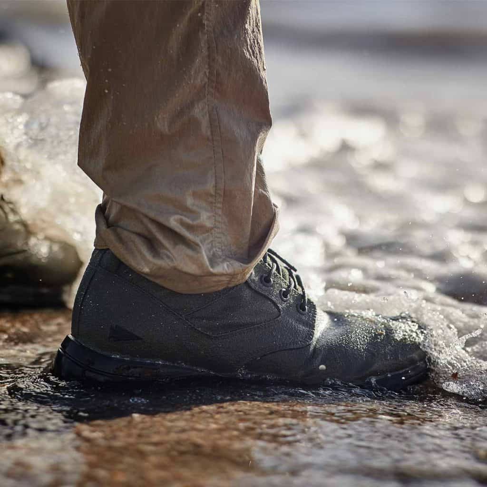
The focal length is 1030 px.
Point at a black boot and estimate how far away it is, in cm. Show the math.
Pixel: (228, 332)
Edges: (74, 320), (424, 355)
Size in the image = sqrt((424 - 74)^2 + (355 - 320)^2) = 352 px
Actual size ≈ 28.7 cm
Distance = focal length * actual size / size in the image = 1030 * 28.7 / 352 = 84.0 cm
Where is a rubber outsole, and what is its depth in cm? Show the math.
Pixel: (151, 369)
Edges: (55, 364), (426, 375)
Size in the image = sqrt((426 - 55)^2 + (375 - 364)^2) = 371 px
Actual size ≈ 29.8 cm
Distance = focal length * actual size / size in the image = 1030 * 29.8 / 371 = 82.7 cm
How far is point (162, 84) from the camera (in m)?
0.762
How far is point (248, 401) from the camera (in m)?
0.804
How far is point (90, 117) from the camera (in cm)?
79.2
